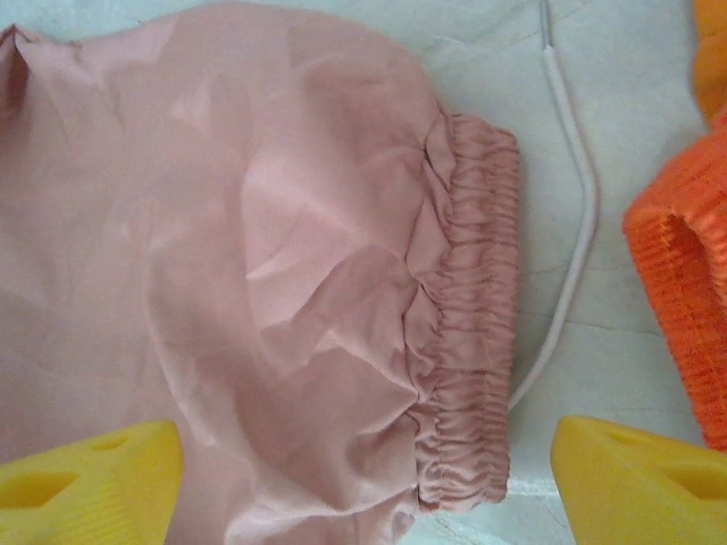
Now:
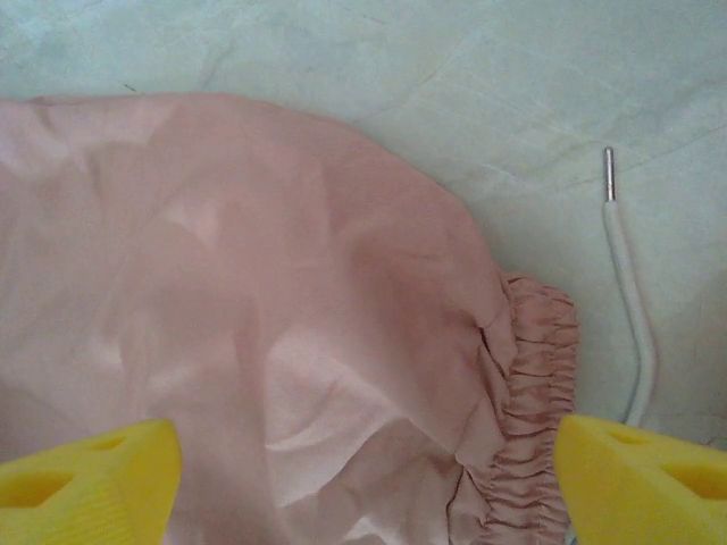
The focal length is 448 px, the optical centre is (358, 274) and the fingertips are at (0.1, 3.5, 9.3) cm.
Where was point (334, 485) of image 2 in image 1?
[307, 312]
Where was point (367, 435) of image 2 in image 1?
[333, 260]
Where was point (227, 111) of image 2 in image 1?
[215, 10]
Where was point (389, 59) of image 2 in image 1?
out of view
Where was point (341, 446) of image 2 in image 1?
[310, 271]
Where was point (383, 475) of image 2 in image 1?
[349, 300]
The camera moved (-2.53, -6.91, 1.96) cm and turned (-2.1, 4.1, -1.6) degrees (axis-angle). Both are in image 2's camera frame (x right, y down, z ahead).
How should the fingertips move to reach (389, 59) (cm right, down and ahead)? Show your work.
Match in image 1: out of view, so can't triangulate
Depth ~ 18.8 cm
Right of the camera = (x - centre x) * depth / focal length = (389 - 358) * 18.8 / 448 = 1.3 cm
Down from the camera = (y - centre y) * depth / focal length = (59 - 274) * 18.8 / 448 = -9.0 cm
Offset = (right, down, depth) - fingertips = (1.3, -9.0, 18.8) - (0.1, 3.5, 9.3) = (1.2, -12.5, 9.5) cm
Between the fingers? no
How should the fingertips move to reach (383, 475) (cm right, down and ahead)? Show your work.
Match in image 1: (349, 300)
Lens distortion: small
Without the rotation = (349, 300) rotated by (2.1, -4.1, 1.6) degrees = (316, 283)
Shift in y = 283 - 475 = -192 px
Pixels from centre = 283 - 274 = 9 px
Depth = (focal length * move down - pixels from centre * move ahead) / shift = (448 * (-6.91) - 9 * 1.96) / (-192) = (-3095.68 - 17.64) / (-192) = -3113.32 / (-192) = 16.2 cm
Right of the camera = (x - centre x) * depth / focal length = (383 - 358) * 16.2 / 448 = 0.9 cm
Down from the camera = (y - centre y) * depth / focal length = (475 - 274) * 16.2 / 448 = 7.3 cm
Offset = (right, down, depth) - fingertips = (0.9, 7.3, 16.2) - (0.1, 3.5, 9.3) = (0.8, 3.8, 6.9) cm
Between the fingers? no
